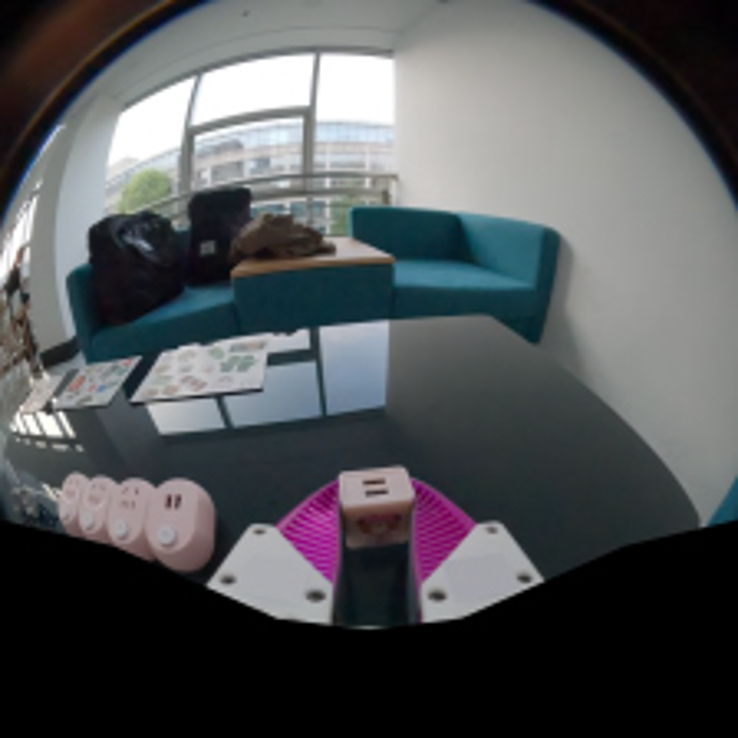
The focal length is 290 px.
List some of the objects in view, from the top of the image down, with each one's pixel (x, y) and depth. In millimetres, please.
1. black backpack: [215, 219]; 970 mm
2. brown jacket: [268, 235]; 754 mm
3. teal sofa: [446, 265]; 1192 mm
4. teal sofa: [284, 301]; 749 mm
5. sticker sheet: [228, 364]; 380 mm

